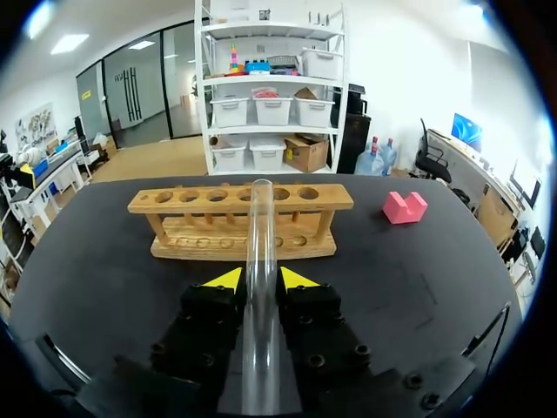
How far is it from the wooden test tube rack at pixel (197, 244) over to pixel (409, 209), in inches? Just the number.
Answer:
13.7
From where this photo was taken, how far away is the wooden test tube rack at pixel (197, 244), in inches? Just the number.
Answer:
8.5
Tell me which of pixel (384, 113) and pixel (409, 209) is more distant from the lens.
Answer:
pixel (384, 113)
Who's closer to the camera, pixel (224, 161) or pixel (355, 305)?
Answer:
pixel (355, 305)
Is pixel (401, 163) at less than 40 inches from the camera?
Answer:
no
